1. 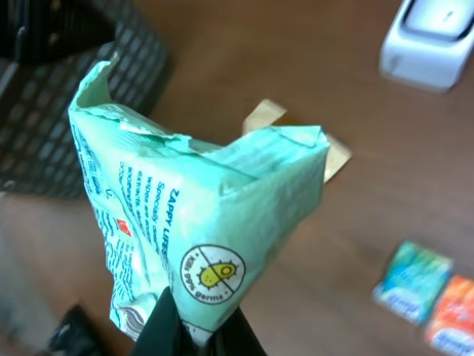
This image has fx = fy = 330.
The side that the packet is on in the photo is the right.
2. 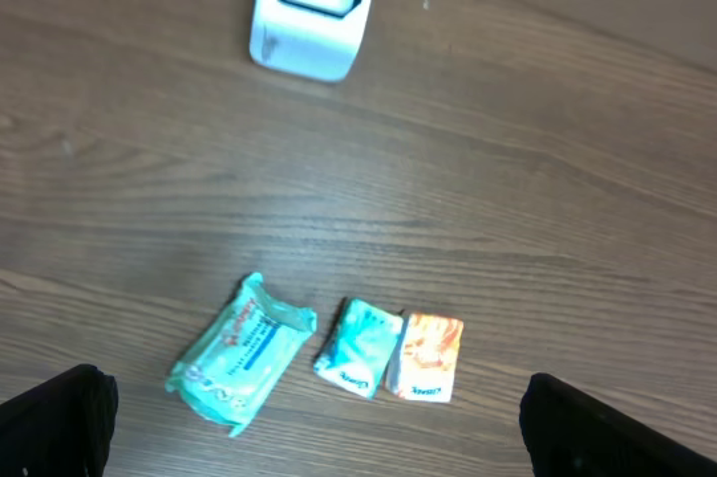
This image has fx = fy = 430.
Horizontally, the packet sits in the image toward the left.
